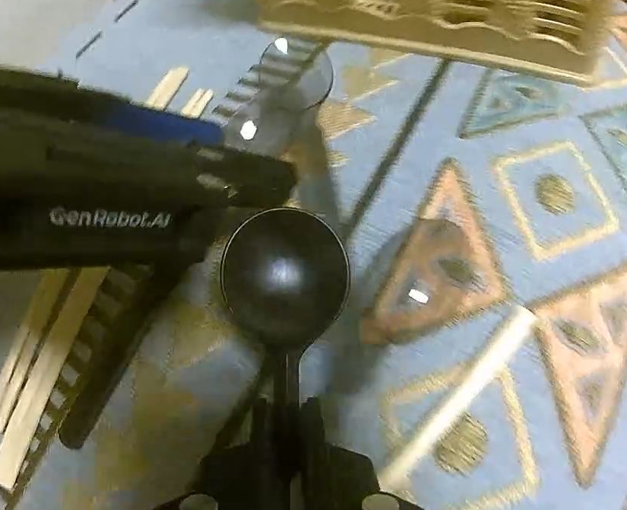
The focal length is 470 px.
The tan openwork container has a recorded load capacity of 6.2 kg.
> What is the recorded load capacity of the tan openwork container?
The recorded load capacity of the tan openwork container is 6.2 kg.
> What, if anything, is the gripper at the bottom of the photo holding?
The gripper is holding a black spoon with a round bowl by its handle.
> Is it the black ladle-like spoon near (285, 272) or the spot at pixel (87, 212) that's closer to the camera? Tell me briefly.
The spot at pixel (87, 212).
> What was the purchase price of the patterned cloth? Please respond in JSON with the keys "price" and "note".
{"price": null, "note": "The price cannot be determined from the photo."}
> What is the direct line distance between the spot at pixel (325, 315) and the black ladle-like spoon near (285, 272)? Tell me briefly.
About 1.7cm, straight-line.
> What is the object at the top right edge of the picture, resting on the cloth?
A tan openwork basket or tray
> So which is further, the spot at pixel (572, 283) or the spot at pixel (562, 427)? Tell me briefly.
My answer is the spot at pixel (572, 283).
